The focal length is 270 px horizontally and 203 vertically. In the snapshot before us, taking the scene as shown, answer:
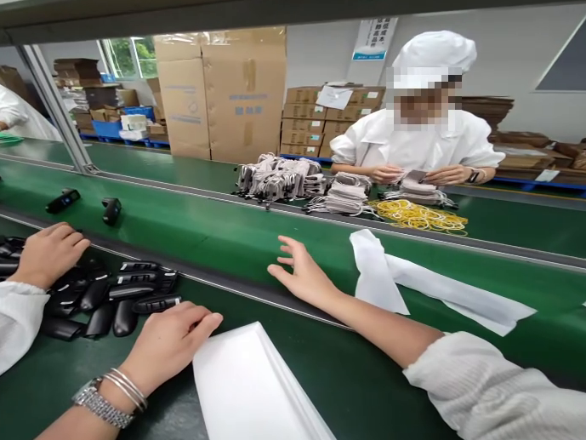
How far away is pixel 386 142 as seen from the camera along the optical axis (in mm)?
1057

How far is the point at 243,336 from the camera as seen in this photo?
320 millimetres

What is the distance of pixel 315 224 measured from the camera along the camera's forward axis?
0.665 metres

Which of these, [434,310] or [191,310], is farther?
[434,310]

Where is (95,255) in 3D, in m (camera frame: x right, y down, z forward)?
(-0.371, 0.088, 0.442)

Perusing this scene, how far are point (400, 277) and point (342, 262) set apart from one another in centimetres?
11.9

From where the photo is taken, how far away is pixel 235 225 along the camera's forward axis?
0.632 m

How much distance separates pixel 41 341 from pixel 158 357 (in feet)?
0.647

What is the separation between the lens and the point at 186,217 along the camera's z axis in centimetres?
64.7

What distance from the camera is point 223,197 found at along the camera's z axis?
0.754 m

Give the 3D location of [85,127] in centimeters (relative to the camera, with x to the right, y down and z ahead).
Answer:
(-350.9, -210.4, 416.6)

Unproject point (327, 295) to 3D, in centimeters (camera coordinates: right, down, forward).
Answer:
(4.4, 13.6, 36.5)

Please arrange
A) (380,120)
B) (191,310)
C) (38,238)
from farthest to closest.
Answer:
(380,120) → (38,238) → (191,310)

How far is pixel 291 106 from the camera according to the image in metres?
2.992

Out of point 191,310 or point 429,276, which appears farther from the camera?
point 429,276

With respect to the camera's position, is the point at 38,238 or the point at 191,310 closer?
the point at 191,310

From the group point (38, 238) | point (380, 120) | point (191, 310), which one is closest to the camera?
point (191, 310)

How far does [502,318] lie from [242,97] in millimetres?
1206

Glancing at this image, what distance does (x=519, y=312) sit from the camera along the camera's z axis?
0.433 m

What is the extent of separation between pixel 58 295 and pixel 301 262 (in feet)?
1.247

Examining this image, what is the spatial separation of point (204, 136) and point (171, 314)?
3.430ft

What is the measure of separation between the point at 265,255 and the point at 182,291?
18.3 cm

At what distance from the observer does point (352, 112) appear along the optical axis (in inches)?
120.98
